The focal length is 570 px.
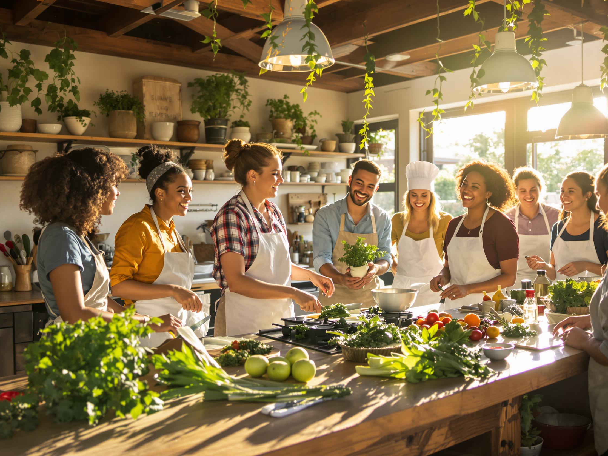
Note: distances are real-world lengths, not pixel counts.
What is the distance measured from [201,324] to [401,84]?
444 cm

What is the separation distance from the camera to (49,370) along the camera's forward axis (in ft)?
4.51

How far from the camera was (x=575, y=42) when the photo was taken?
4.51 m

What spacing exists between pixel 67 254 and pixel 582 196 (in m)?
3.48

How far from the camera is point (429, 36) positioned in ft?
16.4

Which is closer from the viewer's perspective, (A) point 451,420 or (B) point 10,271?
(A) point 451,420

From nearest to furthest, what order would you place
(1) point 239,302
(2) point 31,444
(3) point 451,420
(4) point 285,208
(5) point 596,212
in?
(2) point 31,444 < (3) point 451,420 < (1) point 239,302 < (5) point 596,212 < (4) point 285,208

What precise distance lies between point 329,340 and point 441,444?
2.00ft

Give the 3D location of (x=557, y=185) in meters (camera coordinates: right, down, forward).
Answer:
(2.36, -0.40, 5.32)

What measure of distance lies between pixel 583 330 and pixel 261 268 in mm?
1526

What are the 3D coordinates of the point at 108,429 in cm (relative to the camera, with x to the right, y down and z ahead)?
(-48, 49, 139)

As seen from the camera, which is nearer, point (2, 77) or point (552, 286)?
point (552, 286)

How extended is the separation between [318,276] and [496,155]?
11.5ft

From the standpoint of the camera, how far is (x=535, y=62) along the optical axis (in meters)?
2.82

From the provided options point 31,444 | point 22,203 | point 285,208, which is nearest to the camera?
point 31,444

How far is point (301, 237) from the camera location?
6.39 meters

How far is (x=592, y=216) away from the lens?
3.99 metres

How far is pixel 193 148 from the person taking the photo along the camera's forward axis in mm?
5479

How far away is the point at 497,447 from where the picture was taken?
1920 mm

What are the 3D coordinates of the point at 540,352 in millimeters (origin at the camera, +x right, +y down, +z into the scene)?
(895, 472, 2160)

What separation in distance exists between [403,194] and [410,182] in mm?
1732

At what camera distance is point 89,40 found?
15.9 feet

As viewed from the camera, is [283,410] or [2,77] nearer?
[283,410]
